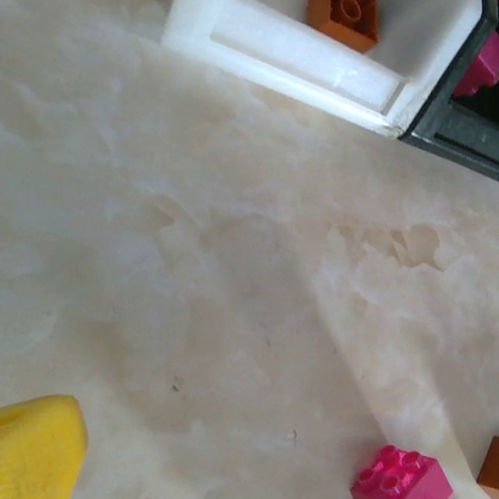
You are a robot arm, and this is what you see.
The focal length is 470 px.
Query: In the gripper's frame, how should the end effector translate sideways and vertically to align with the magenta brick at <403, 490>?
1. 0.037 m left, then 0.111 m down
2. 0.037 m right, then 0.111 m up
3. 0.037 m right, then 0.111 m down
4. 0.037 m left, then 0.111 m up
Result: 3. 0.037 m right, then 0.111 m down
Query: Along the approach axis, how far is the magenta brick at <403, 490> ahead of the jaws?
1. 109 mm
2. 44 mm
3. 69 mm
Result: 3. 69 mm
